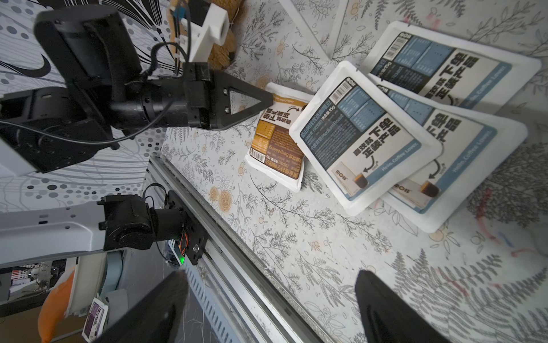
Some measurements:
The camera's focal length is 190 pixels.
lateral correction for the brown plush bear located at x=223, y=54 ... left
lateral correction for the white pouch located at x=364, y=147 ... right
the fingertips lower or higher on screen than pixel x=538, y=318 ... higher
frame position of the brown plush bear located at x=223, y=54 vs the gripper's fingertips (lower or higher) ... higher
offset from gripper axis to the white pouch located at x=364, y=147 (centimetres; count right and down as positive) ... 9.0, -2.4
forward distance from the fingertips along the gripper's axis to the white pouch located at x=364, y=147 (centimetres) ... 11.6
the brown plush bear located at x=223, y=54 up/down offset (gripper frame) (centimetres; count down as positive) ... -11.2
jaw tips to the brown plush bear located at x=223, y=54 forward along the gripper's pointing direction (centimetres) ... 36.9
